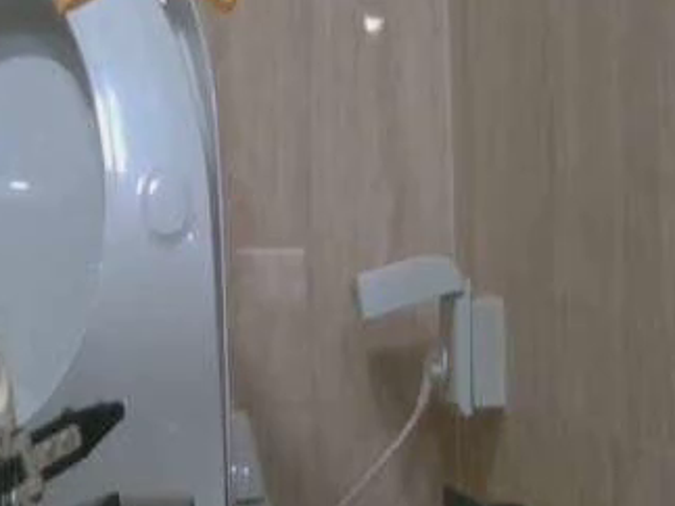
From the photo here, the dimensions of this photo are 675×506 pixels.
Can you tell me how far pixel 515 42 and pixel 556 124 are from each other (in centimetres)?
11.2

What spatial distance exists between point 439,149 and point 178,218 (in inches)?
17.24

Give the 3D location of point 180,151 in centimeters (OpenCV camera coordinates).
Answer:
(-11.8, -5.7, 49.8)

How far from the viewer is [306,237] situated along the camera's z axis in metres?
0.82

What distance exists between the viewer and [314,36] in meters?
0.86

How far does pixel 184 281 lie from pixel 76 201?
0.15 m

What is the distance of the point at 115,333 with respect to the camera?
45.1 centimetres

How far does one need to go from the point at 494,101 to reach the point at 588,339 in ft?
0.80

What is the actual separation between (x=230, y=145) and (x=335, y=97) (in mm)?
136

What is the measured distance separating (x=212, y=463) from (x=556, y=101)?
0.35 meters

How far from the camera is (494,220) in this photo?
2.302 feet

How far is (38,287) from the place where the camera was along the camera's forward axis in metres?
0.53

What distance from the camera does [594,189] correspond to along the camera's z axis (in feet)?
1.70

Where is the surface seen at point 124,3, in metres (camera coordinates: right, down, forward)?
(-0.177, -0.155, 0.551)

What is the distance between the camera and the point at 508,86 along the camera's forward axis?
2.198 ft

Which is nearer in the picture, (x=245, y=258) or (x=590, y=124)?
(x=590, y=124)

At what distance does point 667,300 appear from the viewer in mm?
435

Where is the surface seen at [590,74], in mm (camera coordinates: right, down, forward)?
(183, -97, 526)

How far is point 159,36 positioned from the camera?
54.0cm

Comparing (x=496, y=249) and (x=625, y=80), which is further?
(x=496, y=249)

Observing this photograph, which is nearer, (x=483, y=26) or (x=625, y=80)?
(x=625, y=80)
